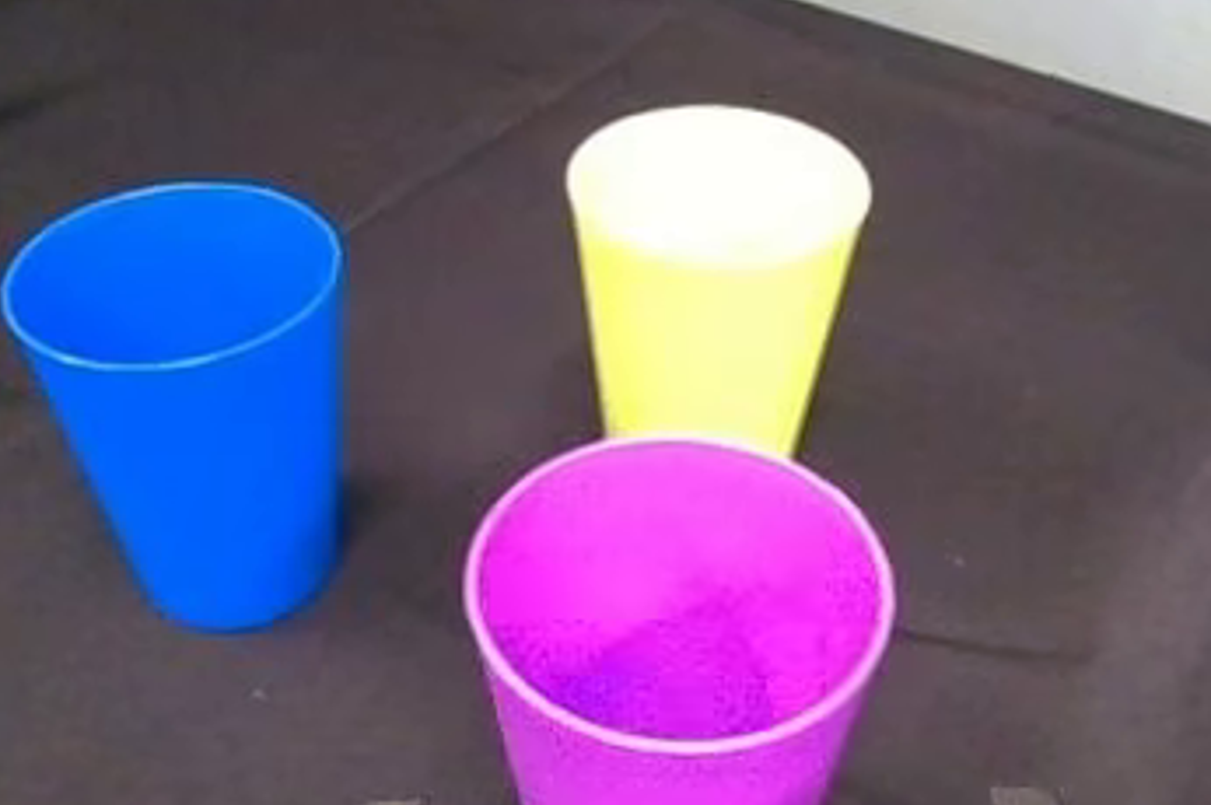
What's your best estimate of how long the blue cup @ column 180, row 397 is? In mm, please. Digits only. 93
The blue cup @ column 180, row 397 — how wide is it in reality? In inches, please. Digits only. 2.2
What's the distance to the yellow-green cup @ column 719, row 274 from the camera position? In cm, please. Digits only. 27.2
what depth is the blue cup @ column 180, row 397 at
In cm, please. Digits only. 24.7
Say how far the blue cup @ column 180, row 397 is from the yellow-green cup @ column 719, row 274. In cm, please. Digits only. 10.4
